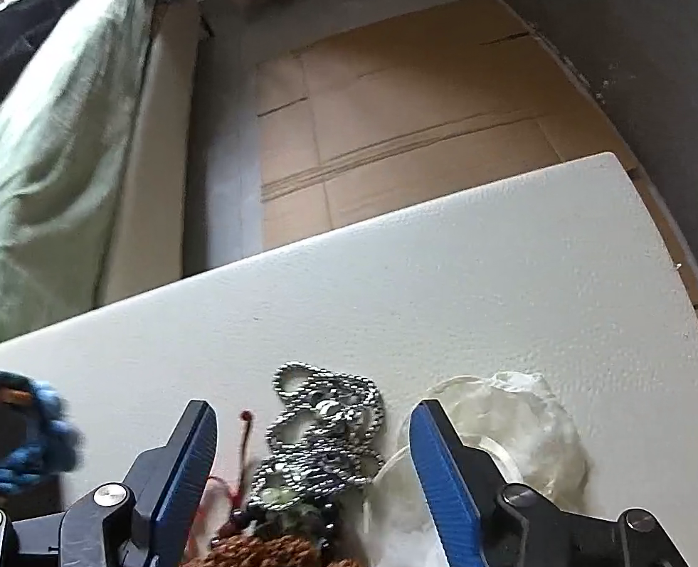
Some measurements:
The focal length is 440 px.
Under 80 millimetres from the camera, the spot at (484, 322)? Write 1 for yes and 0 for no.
0
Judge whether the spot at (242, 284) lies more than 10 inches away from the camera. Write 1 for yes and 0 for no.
0
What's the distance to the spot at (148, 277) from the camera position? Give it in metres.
The depth is 0.573 metres.
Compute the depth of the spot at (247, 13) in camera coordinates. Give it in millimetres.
Depth: 1249 millimetres.
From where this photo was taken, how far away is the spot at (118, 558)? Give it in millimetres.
I'd say 58 millimetres.
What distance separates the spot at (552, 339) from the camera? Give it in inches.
That's 5.6 inches.
